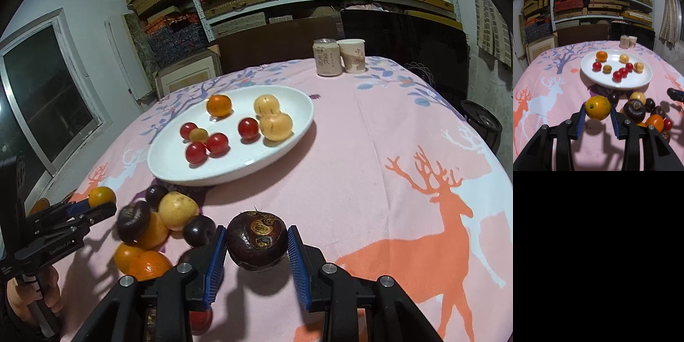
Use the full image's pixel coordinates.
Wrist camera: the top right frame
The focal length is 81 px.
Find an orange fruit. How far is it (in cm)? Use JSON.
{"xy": [598, 108], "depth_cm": 10.0}
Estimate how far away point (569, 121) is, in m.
0.07
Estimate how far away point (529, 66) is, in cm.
33.2
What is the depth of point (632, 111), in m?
0.12
